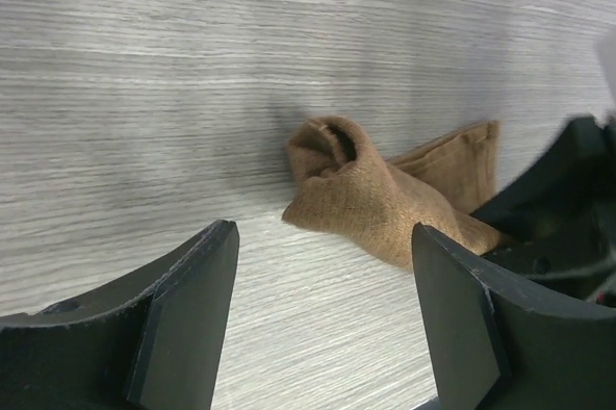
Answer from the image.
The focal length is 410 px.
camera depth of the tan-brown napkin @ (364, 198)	16.7 cm
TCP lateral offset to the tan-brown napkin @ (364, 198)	right 1.6 cm
